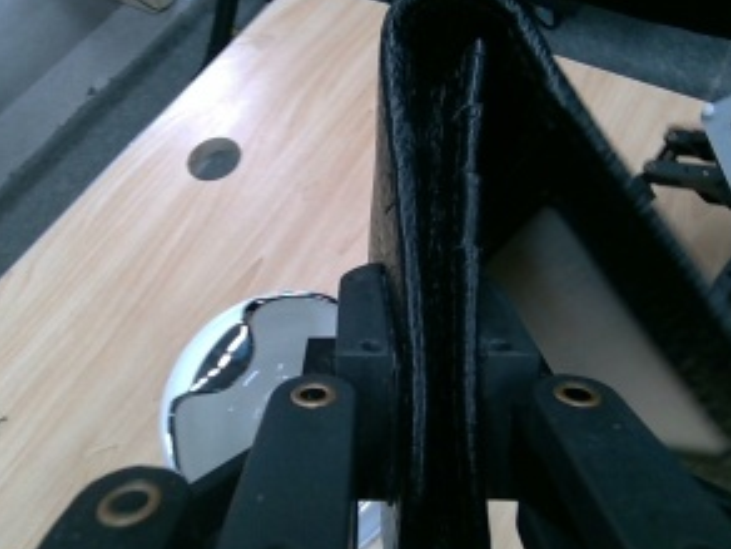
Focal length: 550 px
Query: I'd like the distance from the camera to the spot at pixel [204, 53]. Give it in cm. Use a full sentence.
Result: The camera sees the spot at pixel [204, 53] at a depth of 138.7 cm.
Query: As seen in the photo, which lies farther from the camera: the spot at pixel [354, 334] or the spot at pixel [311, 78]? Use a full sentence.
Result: Between the spot at pixel [354, 334] and the spot at pixel [311, 78], the object deeper in the scene is the spot at pixel [311, 78].
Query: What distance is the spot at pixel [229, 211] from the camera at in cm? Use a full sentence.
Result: Relative to the camera, the spot at pixel [229, 211] sits at a depth of 45.6 cm.
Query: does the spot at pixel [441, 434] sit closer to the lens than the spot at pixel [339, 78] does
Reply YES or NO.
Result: YES
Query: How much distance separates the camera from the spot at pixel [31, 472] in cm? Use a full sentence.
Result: The spot at pixel [31, 472] is at a depth of 37.0 cm.
